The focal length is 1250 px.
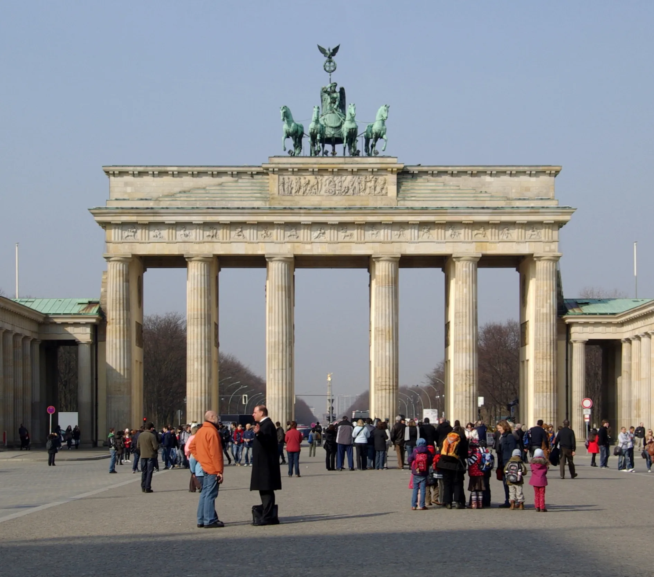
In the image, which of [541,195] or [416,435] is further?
[541,195]

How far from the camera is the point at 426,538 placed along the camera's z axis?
18.9m

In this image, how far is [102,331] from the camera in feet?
234

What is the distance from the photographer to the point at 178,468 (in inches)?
1874

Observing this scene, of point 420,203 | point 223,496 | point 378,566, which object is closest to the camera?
point 378,566

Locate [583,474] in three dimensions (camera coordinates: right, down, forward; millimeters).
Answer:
(8236, 5989, 40312)

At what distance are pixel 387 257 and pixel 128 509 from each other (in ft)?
148

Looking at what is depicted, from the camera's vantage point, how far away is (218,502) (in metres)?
27.4

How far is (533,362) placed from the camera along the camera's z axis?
70125 millimetres

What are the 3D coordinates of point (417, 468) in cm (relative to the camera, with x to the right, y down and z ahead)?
(178, 354, 2467)

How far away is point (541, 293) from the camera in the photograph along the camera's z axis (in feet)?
228

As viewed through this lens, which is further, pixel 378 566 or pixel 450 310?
pixel 450 310

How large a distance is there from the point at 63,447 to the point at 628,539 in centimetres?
5716

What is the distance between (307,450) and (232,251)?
39.3 ft

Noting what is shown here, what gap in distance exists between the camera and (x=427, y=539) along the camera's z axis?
18.8m

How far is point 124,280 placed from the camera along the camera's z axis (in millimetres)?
69875

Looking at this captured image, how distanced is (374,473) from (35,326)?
3363 centimetres

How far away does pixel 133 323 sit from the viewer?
71.3m

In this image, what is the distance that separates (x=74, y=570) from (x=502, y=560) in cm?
544

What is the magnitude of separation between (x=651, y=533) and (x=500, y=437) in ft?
27.3

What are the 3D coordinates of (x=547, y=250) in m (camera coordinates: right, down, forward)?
(12.24, -2.12, 69.50)

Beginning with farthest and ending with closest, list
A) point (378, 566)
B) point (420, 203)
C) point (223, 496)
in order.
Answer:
point (420, 203), point (223, 496), point (378, 566)

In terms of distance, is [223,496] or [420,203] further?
[420,203]
